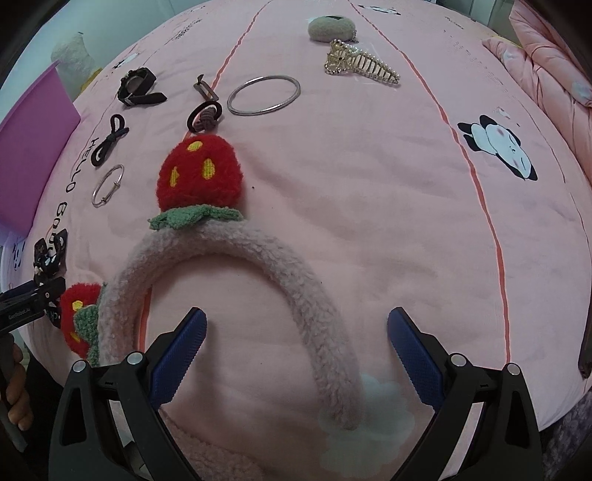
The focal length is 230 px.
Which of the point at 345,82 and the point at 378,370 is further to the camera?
the point at 345,82

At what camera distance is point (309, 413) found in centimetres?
10.1

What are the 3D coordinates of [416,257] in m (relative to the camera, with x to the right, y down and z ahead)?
(0.071, 0.003, 0.123)

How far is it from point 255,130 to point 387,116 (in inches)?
4.48

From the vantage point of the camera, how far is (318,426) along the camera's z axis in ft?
0.32

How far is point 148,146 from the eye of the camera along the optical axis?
0.585ft

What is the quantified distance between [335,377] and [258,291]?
0.202ft

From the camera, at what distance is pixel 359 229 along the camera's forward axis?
13.1cm

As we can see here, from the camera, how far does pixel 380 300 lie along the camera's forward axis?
11.8 cm

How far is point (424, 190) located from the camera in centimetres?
13.6

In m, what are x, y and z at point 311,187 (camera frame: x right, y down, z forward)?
(0.009, -0.042, 0.142)

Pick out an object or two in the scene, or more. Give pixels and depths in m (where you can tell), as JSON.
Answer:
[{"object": "fuzzy pink headband", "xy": [296, 292], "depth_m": 0.103}, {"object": "brown hair tie", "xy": [205, 115]}, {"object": "large silver ring bangle", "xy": [263, 95]}, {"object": "beige puff", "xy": [332, 26]}]

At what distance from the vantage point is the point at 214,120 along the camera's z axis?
167 millimetres

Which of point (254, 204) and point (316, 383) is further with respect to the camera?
point (254, 204)

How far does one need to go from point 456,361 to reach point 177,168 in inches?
6.70

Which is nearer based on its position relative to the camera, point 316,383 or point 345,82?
point 316,383

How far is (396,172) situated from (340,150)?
0.04 meters

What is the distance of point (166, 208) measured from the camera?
11.6cm
